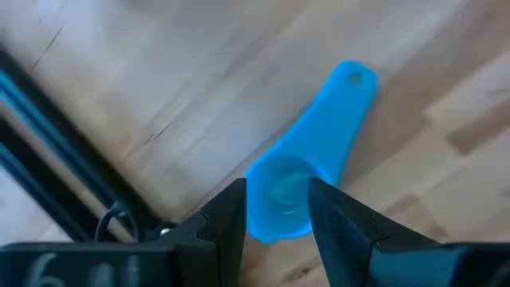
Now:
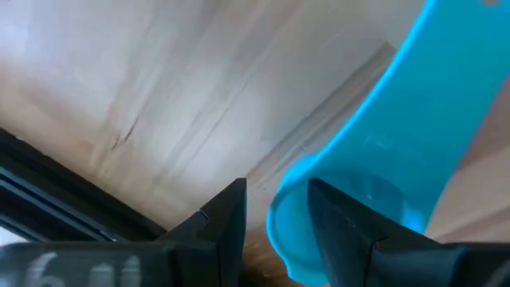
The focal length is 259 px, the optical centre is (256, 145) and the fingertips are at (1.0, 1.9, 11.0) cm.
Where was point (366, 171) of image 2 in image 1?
[299, 158]
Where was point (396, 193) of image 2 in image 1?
[313, 170]
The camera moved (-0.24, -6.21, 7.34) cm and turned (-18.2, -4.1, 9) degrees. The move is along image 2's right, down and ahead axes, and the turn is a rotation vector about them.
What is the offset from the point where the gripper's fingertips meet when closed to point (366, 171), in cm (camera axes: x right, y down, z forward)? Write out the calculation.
Same point in image 1: (299, 158)
Lens distortion: small
With the camera's turn undone = (299, 158) rotated by (18.2, 4.1, -9) degrees = (315, 65)
Parallax in y = 65 - 171 = -106 px
Pixels from centre = 65 - 145 = -80 px
Depth = (focal length × move down - pixels from centre × move ahead) / parallax = (259 × (-6.21) - (-80) × 7.34) / (-106) = (-1608.39 - (-587.2)) / (-106) = -1021.19 / (-106) = 9.6 cm
Right of the camera = (x - centre x) × depth / focal length = (366 - 256) × 9.6 / 259 = 4.1 cm
Down from the camera = (y - centre y) × depth / focal length = (171 - 145) × 9.6 / 259 = 1.0 cm
From the fingertips = (right, down, depth) - fingertips = (4.1, 1.0, 9.6) - (1.0, 1.9, 11.0) = (3.1, -0.9, -1.4) cm
Between the fingers? maybe
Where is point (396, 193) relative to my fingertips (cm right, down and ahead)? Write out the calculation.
Same point in image 1: (313, 170)
Lens distortion: small
With the camera's turn undone = (313, 170) rotated by (18.2, 4.1, -9) degrees = (331, 75)
Parallax in y = 75 - 193 = -118 px
Pixels from centre = 75 - 145 = -70 px
Depth = (focal length × move down - pixels from centre × move ahead) / parallax = (259 × (-6.21) - (-70) × 7.34) / (-118) = (-1608.39 - (-513.8)) / (-118) = -1094.59 / (-118) = 9.3 cm
Right of the camera = (x - centre x) × depth / focal length = (396 - 256) × 9.3 / 259 = 5.0 cm
Down from the camera = (y - centre y) × depth / focal length = (193 - 145) × 9.3 / 259 = 1.7 cm
From the fingertips = (right, down, depth) - fingertips = (5.0, 1.7, 9.3) - (1.0, 1.9, 11.0) = (4.0, -0.2, -1.7) cm
Between the fingers? maybe
